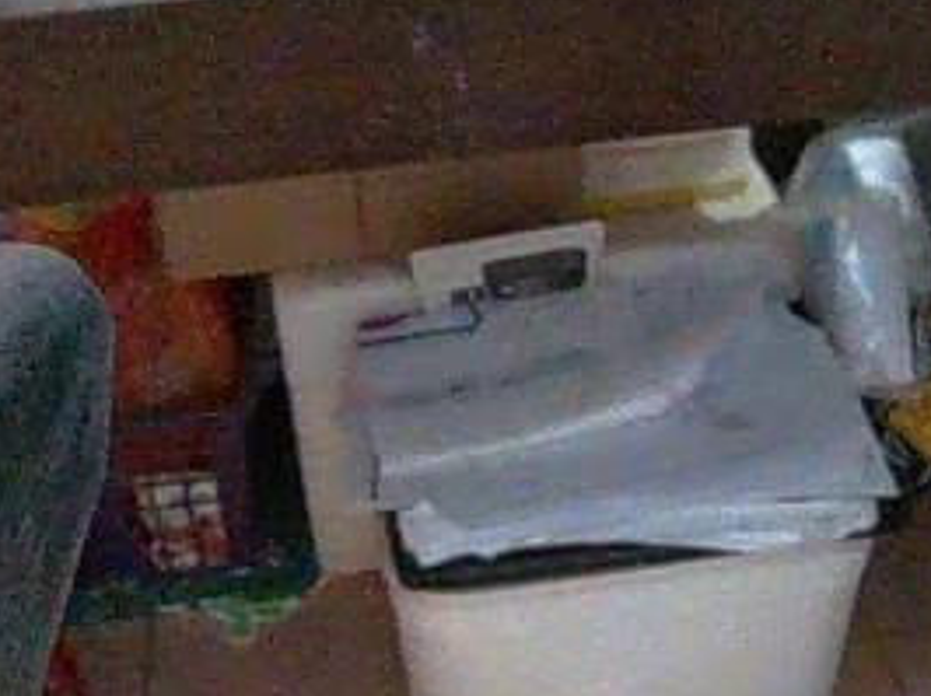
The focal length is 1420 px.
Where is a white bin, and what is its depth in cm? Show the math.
Pixel: (631, 592)
Opposite edges: (407, 676), (840, 647)
Size in pixels = √((840 − 407)² + (676 − 647)²) = 434 px
Real size ≈ 30.0 cm
Distance from the camera = focal length × real size / size in pixels = 1420 × 30.0 / 434 = 98.2 cm
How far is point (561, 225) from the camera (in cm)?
103.0
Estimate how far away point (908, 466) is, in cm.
110.0
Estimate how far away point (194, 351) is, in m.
1.068
